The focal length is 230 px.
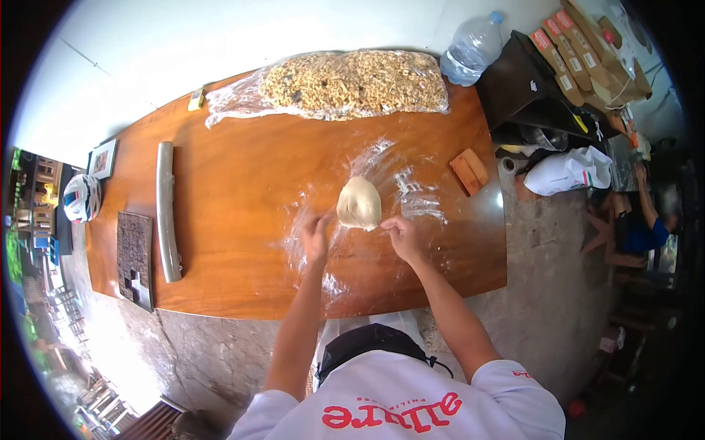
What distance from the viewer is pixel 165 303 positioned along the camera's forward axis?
617mm

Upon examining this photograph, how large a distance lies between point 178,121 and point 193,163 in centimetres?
25.4

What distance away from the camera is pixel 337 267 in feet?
2.115

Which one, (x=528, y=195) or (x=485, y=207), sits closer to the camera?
(x=485, y=207)

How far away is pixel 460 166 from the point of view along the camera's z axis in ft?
2.145

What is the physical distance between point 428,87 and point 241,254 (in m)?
0.828

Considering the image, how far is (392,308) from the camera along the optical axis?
0.658m

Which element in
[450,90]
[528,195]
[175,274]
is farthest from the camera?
[528,195]

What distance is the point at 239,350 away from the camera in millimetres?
1393

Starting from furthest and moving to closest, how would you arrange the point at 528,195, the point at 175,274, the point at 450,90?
1. the point at 528,195
2. the point at 450,90
3. the point at 175,274

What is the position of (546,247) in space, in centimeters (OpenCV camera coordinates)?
(171.7, 25.8, 142.6)

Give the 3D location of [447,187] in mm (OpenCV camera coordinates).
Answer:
(303, -99, 669)

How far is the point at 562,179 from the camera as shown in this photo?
38.41 inches

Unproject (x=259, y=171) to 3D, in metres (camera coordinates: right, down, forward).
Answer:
(-0.293, -0.148, 0.667)

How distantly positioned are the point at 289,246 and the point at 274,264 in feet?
0.247

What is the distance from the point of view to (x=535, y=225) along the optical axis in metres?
1.423

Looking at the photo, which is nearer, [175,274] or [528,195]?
[175,274]

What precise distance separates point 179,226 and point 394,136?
0.814 m

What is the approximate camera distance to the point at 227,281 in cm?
64.3

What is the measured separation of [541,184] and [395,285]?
1551mm

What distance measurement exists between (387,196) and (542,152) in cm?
150.7

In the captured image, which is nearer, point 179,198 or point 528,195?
point 179,198

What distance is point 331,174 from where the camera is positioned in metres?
0.667
